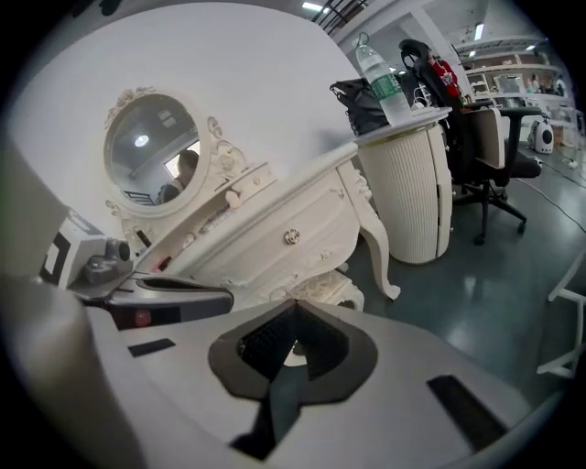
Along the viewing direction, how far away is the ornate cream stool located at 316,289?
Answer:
around 42.8 centimetres
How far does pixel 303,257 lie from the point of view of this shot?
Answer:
around 30.1 centimetres
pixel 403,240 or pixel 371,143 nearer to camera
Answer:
pixel 371,143
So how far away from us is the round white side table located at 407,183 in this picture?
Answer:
around 43.3 centimetres
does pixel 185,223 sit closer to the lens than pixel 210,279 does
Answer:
no
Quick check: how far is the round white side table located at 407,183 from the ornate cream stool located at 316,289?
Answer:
around 52.1 centimetres
